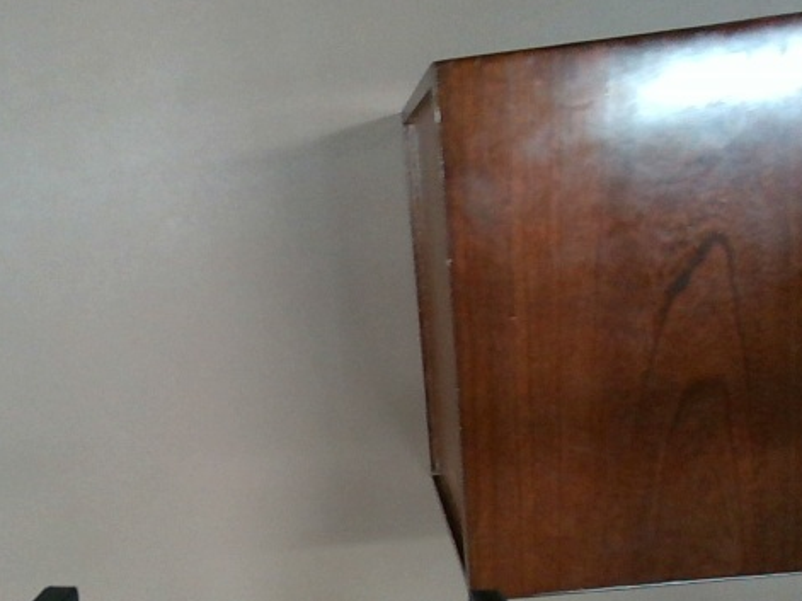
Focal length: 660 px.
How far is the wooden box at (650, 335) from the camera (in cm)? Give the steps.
Actual size ≈ 33.8 cm
Endpoints: (626, 39), (671, 578)
Size in the image = √((671 − 626)² + (578 − 39)²) = 541 px
Distance = focal length × actual size / size in the image = 660 × 33.8 / 541 = 41.2 cm
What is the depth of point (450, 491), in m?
0.524
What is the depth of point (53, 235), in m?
0.613
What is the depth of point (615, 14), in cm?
54.9
